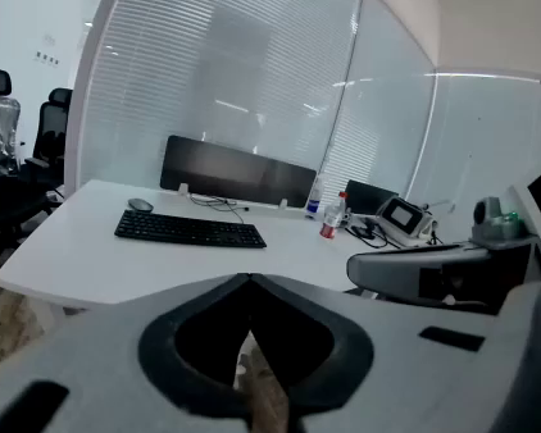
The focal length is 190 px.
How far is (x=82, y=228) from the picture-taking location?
0.373m

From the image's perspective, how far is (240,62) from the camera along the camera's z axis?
671 millimetres

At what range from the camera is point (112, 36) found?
0.394m

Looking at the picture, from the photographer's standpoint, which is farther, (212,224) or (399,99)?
(399,99)

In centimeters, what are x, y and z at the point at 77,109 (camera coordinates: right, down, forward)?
(-74.1, -38.3, 45.2)

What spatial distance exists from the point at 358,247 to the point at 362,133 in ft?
2.510

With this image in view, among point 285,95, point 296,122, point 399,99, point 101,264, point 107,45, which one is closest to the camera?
point 101,264

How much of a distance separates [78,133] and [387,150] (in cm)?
190.0

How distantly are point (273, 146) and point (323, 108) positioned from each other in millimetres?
377

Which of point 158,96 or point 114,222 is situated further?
point 158,96

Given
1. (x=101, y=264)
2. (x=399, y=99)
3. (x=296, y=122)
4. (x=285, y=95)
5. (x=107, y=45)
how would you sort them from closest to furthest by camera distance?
(x=101, y=264) → (x=107, y=45) → (x=285, y=95) → (x=296, y=122) → (x=399, y=99)

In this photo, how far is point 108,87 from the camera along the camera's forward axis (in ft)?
1.610

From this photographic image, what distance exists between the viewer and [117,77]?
19.24 inches

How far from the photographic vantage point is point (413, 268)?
0.363 feet

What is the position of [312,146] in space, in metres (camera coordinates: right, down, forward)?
(0.239, -0.384, 1.026)

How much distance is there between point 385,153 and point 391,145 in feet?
0.325

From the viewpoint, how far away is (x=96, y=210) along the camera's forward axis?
457 mm

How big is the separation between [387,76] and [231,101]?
3.881 ft

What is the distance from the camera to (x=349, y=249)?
0.840 meters

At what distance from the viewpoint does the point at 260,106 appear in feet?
2.646

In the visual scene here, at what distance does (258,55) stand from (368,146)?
0.950 meters

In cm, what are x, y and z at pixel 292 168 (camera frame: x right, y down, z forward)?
(12.1, -25.0, 99.5)

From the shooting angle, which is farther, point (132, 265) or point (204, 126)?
point (204, 126)
